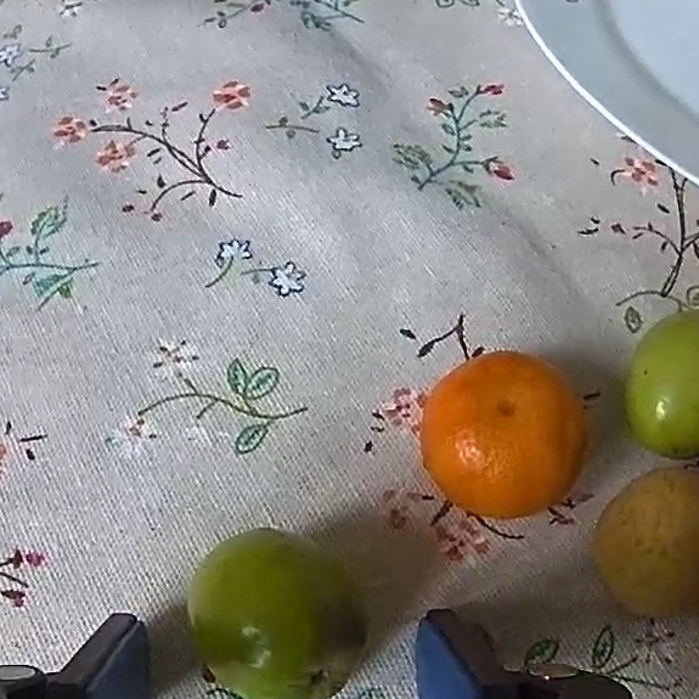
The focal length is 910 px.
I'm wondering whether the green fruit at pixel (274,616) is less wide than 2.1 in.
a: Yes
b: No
a: Yes
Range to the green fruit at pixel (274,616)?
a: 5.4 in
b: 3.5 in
a: 5.4 in
